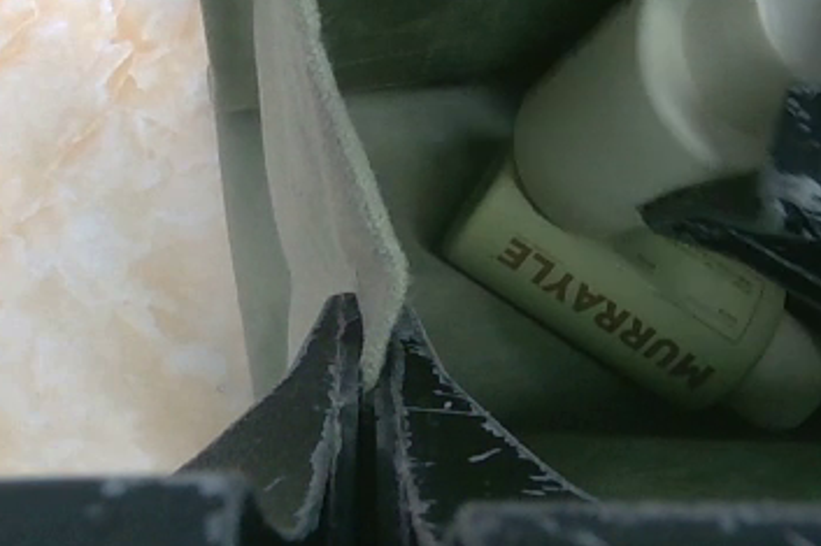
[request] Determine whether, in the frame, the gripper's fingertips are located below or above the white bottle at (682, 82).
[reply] Below
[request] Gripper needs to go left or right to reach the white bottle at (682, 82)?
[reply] right
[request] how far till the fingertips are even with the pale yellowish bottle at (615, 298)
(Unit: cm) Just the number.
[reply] 11.1
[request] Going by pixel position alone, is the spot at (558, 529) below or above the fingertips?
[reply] Below
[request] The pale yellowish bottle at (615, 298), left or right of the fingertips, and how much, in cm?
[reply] 9.0 to the right
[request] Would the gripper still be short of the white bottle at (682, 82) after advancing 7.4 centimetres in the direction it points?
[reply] Yes
